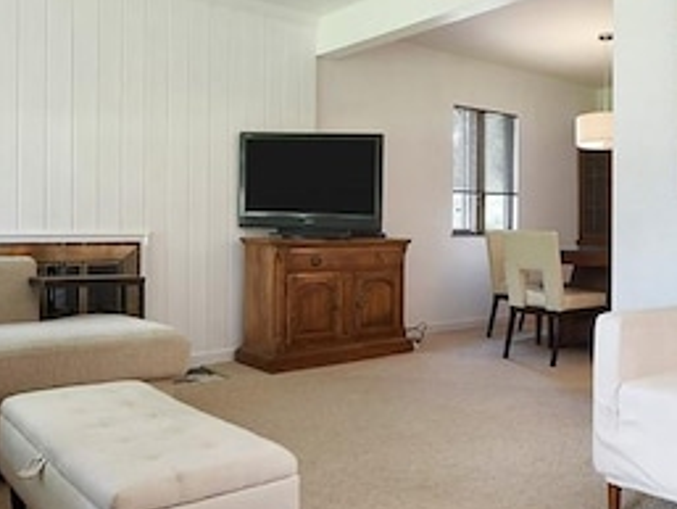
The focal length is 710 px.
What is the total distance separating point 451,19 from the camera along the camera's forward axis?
3935 millimetres

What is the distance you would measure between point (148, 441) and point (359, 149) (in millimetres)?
3145

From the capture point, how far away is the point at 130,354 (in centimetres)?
298

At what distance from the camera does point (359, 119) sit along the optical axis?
5.34m

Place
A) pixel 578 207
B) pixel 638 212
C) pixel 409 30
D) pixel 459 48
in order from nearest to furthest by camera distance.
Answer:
1. pixel 638 212
2. pixel 409 30
3. pixel 459 48
4. pixel 578 207

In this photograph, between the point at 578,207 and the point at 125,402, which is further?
the point at 578,207

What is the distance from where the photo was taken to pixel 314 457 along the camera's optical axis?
2775mm

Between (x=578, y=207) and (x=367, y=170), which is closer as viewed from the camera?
(x=367, y=170)

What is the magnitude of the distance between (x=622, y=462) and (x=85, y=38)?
365 cm

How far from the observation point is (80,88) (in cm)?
431

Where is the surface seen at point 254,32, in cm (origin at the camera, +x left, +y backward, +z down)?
(49, -480, -143)

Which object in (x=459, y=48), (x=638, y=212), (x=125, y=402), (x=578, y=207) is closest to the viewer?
(x=125, y=402)

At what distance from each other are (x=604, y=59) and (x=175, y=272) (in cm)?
362

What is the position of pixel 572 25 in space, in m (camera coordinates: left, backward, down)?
(-1.61, -4.61, -1.58)

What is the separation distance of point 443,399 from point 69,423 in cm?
198

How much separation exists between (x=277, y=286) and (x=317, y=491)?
207 cm

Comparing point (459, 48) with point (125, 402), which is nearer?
point (125, 402)

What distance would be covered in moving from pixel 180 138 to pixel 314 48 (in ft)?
3.72

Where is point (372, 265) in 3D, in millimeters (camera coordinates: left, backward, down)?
(-259, -4650, 63)

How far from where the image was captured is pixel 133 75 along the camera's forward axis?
14.6 ft

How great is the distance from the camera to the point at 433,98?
5657mm

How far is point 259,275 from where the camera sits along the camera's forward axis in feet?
15.0

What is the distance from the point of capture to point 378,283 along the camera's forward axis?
4683 mm
